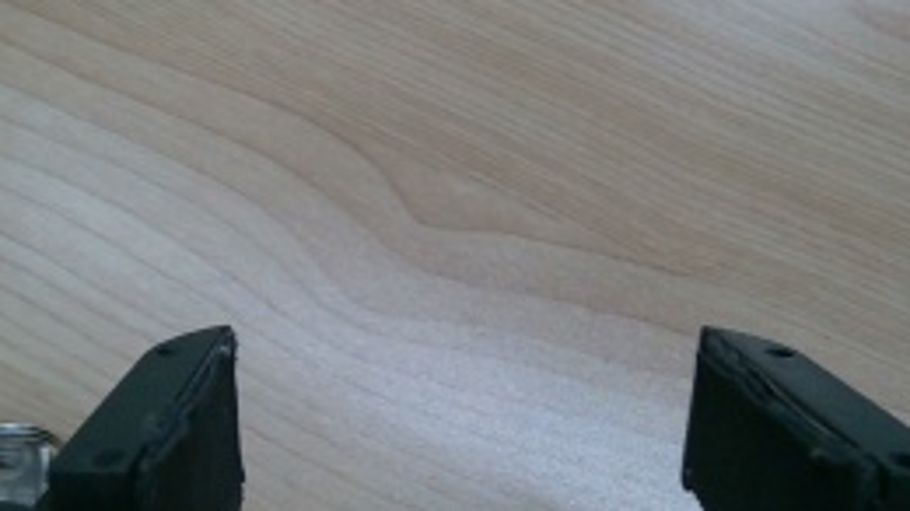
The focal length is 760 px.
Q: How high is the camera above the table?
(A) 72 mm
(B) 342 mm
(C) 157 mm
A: (C)
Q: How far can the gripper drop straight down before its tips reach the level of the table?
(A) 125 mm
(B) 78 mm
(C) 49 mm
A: (C)
